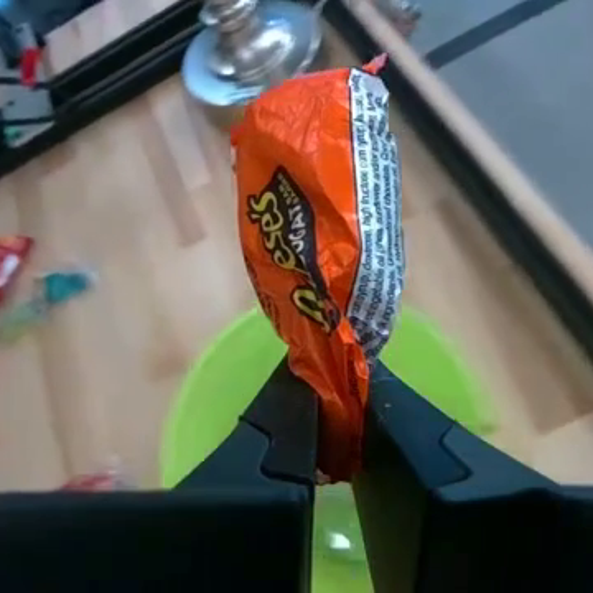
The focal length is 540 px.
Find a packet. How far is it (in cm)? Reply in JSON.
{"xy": [322, 262], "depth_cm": 8.6}
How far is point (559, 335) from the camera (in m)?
0.326
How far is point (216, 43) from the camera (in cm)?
46.4
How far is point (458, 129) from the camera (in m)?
0.393
